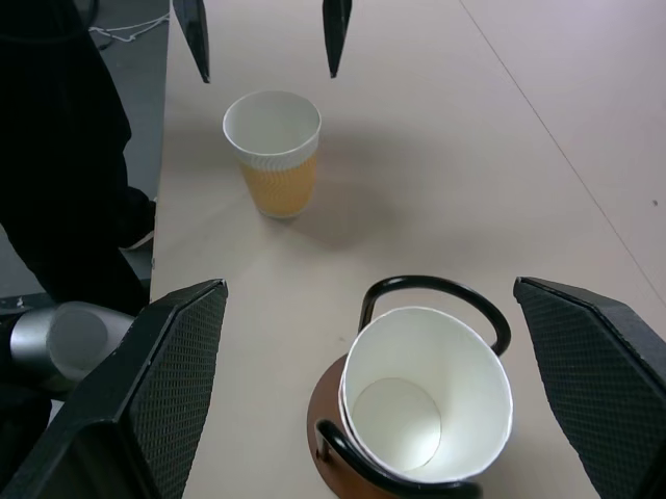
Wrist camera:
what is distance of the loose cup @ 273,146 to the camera Around 33.6 centimeters.
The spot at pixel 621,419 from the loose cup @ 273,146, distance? Around 30.6 centimeters.
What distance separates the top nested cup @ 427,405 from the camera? Around 26.7 centimeters.
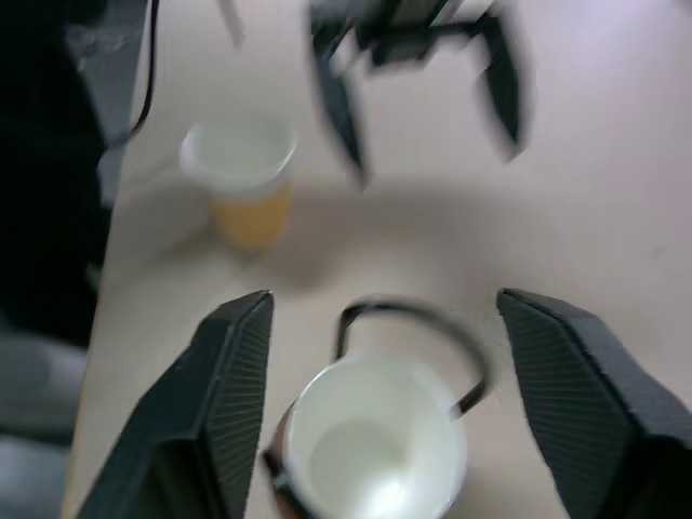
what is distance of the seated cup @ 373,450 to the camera Around 25.3 centimeters.
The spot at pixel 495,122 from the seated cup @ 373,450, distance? Around 19.9 centimeters.
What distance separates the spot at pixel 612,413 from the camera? Around 6.1 centimeters.
